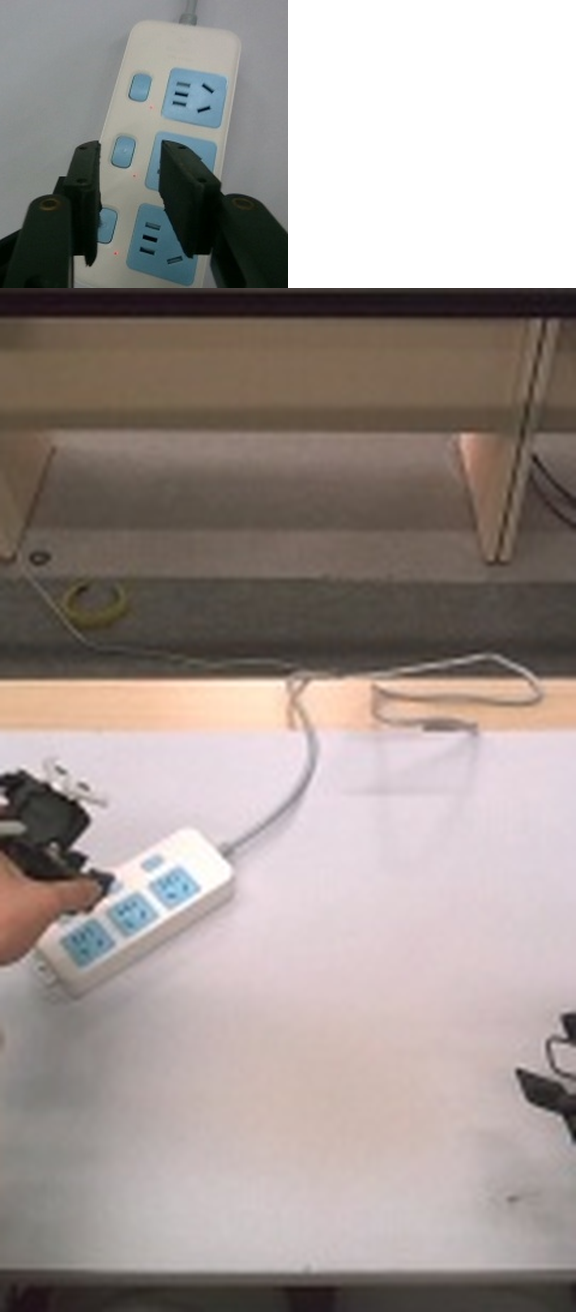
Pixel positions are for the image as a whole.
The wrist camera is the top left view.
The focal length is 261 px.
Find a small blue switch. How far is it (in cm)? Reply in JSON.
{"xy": [125, 149], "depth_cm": 15.2}
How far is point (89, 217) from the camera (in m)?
0.074
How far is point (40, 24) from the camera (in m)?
0.224
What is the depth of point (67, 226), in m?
0.063
